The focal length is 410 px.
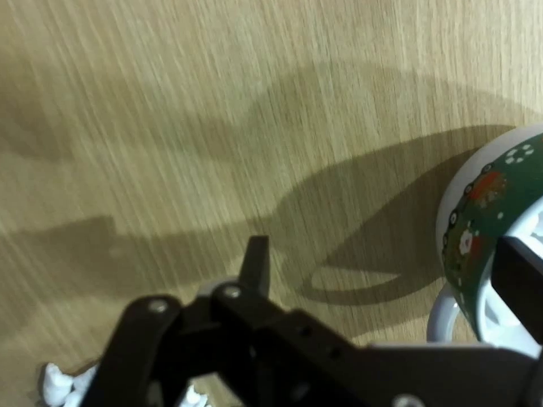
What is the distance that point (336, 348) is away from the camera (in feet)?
0.280

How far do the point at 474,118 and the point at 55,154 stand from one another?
0.226 metres

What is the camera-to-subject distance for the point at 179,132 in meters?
0.224

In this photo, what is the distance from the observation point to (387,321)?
0.890 feet

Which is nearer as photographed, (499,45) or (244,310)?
(244,310)

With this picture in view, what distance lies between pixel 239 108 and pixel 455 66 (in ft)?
0.368

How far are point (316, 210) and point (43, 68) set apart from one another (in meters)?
0.157

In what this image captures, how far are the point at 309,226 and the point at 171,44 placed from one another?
0.121 metres

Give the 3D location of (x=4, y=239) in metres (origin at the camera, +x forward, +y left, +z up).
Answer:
(0.256, 0.156, -0.022)

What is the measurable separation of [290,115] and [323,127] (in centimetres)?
1.9

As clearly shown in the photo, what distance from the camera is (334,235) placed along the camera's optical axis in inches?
9.66

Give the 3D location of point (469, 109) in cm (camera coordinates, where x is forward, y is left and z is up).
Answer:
(21.3, -10.4, 5.0)

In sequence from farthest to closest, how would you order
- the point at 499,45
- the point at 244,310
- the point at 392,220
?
the point at 392,220, the point at 499,45, the point at 244,310

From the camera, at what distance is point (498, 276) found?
14.9 centimetres

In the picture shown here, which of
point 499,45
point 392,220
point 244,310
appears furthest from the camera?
point 392,220

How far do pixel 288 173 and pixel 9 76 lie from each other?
147 millimetres

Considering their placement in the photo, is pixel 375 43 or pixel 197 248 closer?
pixel 375 43

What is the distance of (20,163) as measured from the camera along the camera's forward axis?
23.6 centimetres

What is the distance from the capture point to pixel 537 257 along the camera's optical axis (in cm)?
13.0

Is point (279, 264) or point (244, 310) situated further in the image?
point (279, 264)

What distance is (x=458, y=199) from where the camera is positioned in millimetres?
189

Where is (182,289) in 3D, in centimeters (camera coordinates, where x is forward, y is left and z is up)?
(26.5, 5.5, -5.4)

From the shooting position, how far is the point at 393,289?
0.260m
